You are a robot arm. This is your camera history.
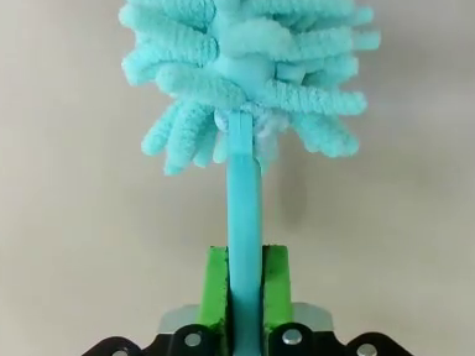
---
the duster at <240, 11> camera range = 10.3 cm.
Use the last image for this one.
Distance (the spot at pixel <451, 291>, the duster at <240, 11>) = 21.1 cm.
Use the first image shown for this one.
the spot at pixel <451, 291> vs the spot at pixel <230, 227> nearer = The spot at pixel <230, 227>.
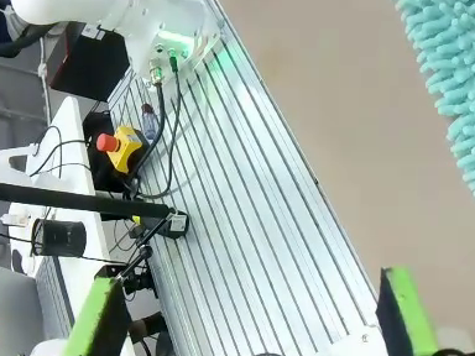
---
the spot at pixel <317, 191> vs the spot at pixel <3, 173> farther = The spot at pixel <3, 173>.
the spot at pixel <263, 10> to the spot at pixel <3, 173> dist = 74.4 cm.
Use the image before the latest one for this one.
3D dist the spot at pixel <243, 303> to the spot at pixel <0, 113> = 21.8 cm.
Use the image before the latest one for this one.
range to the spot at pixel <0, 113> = 25.8 cm.
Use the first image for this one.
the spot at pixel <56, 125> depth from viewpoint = 25.3 cm.
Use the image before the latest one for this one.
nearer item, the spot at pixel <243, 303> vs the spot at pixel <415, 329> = The spot at pixel <243, 303>.
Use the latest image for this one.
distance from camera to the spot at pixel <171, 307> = 84.9 cm.
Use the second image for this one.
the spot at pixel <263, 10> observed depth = 55.6 cm.
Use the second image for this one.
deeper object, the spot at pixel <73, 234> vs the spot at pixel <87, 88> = The spot at pixel <87, 88>.
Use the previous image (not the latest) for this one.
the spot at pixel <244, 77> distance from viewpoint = 10.6 cm.
